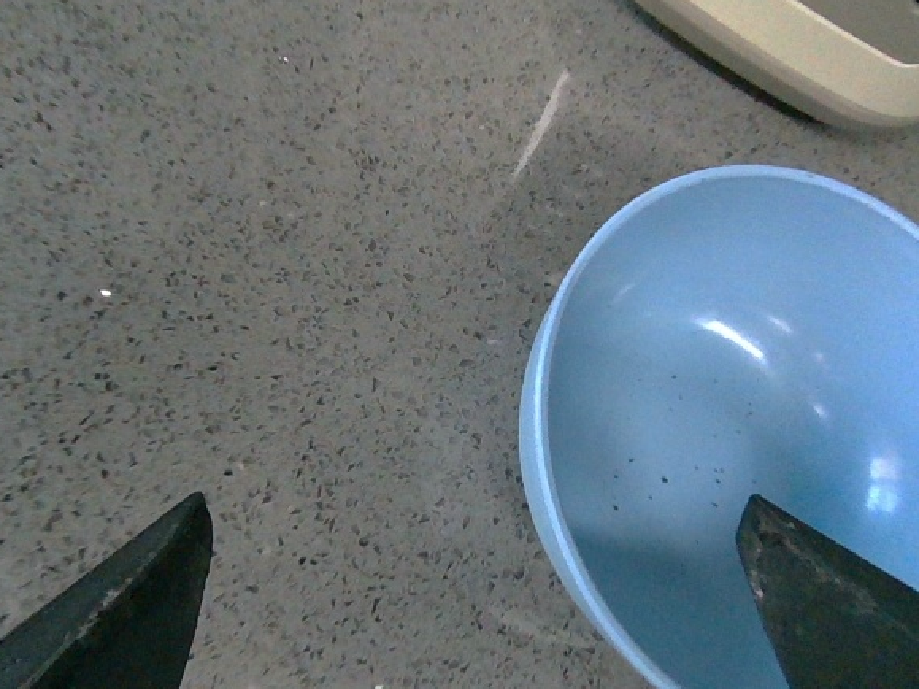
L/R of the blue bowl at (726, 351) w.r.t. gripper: Right
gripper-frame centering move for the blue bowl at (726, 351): Right: 3.6 inches, down: 0.8 inches
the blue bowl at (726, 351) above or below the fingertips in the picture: Above
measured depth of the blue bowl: 7.8 inches
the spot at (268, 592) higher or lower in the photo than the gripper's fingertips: Lower
